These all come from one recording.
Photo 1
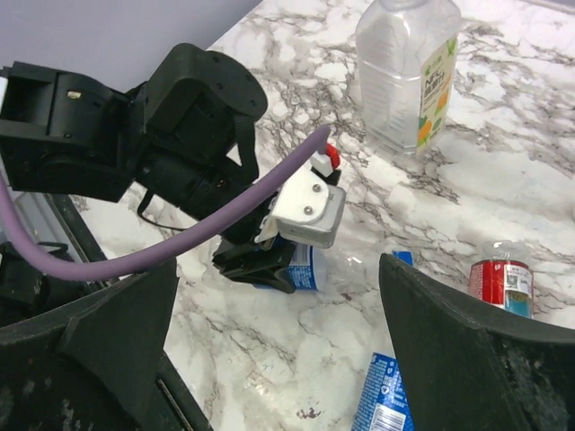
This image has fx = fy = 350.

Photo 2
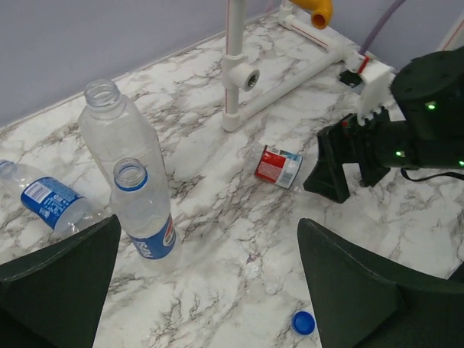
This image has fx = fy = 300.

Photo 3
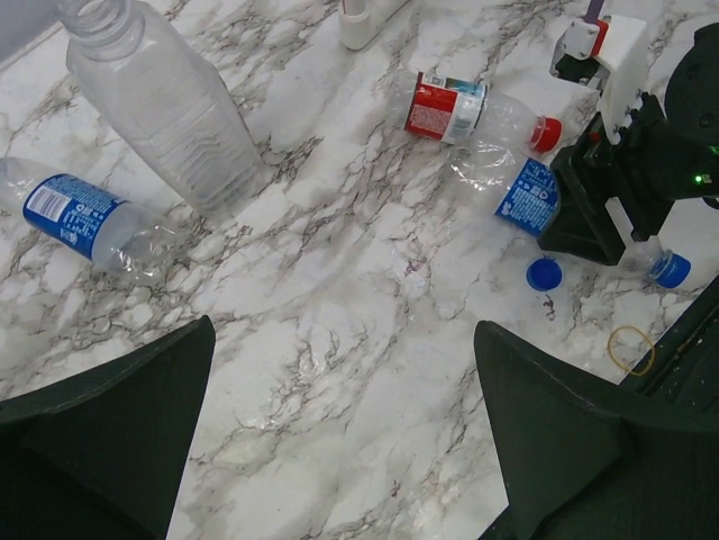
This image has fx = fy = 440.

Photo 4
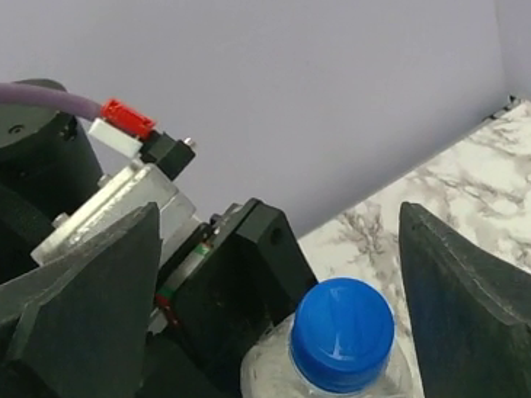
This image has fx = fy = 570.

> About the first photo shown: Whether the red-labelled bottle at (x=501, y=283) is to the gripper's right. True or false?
True.
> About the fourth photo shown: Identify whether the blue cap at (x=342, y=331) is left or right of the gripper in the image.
Right.
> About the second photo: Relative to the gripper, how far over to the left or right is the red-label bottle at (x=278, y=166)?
Right by 4in.
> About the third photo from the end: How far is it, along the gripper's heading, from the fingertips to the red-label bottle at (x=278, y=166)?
10in.
